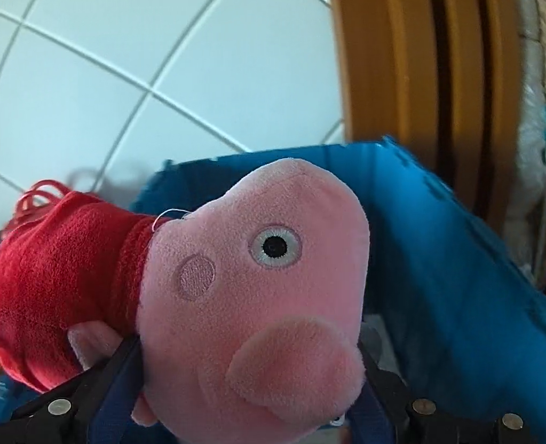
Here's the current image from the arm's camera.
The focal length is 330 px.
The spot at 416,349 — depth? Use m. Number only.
0.390
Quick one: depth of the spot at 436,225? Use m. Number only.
0.354
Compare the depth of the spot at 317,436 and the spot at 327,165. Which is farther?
spot at 327,165
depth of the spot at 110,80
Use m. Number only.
0.661
